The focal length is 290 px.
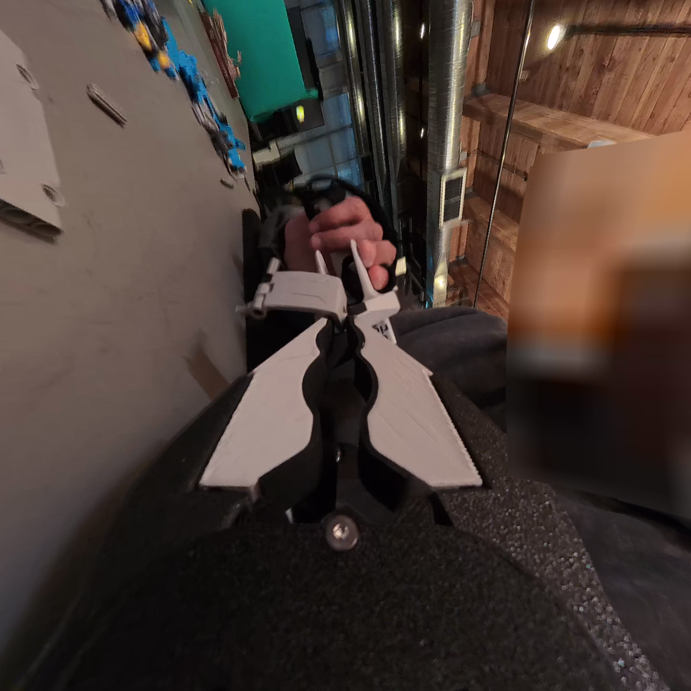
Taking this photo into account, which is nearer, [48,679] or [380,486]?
[48,679]

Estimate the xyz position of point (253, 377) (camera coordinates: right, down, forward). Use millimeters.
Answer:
(-30, 10, 94)

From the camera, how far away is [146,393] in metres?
0.119

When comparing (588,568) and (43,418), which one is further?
(43,418)

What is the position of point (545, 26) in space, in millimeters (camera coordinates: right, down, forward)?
(1817, -2896, 2634)

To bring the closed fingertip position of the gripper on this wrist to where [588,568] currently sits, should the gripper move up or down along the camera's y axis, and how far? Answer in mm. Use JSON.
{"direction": "down", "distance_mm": 53}

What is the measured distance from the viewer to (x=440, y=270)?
476.9cm

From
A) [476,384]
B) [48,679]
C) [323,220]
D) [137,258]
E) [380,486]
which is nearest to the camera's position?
[48,679]

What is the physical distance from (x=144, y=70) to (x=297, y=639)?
0.368m

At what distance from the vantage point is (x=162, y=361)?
13.6 centimetres

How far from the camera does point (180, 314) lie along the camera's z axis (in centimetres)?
16.6

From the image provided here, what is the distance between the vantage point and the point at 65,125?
126mm

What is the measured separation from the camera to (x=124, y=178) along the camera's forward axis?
157mm

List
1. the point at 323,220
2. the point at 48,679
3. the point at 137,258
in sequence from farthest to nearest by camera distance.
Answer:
1. the point at 323,220
2. the point at 137,258
3. the point at 48,679

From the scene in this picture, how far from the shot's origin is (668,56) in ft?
6.433

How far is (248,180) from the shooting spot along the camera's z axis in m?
0.623

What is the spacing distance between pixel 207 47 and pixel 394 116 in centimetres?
514.8

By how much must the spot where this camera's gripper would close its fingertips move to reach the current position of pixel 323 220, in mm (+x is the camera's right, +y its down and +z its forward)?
(-18, -90, 89)

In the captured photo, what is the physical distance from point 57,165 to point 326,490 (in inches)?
10.39

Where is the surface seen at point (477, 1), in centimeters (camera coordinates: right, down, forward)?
(138.3, -360.8, 303.9)

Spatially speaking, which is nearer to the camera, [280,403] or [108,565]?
[108,565]

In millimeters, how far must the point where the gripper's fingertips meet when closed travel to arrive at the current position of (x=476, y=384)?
274

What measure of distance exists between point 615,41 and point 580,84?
333 mm

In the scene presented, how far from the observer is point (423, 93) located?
417.8 cm

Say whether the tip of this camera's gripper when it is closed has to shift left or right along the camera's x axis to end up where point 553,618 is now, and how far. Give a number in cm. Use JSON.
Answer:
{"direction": "right", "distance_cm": 3.0}

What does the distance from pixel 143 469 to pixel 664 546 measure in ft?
1.205

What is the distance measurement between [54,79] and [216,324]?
0.136 meters
